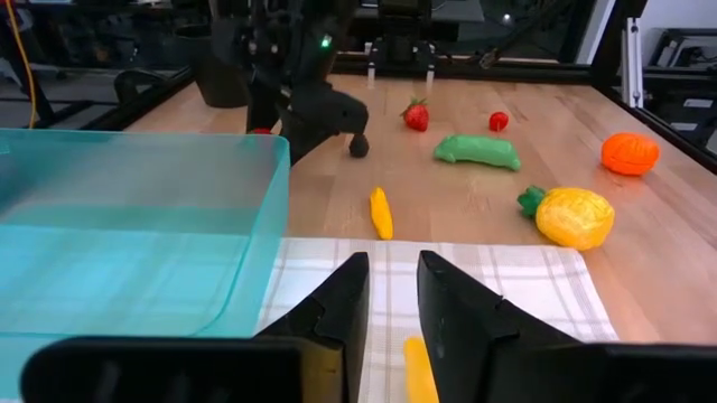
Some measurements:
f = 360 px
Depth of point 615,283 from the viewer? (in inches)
Approximately 10.6 in
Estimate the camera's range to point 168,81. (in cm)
Approximately 57.6 cm
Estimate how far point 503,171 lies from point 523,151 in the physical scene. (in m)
Approximately 0.067 m
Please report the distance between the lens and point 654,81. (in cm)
Approximately 66.1 cm
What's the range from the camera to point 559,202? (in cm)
Approximately 29.0 cm
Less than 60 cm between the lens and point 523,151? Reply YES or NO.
YES
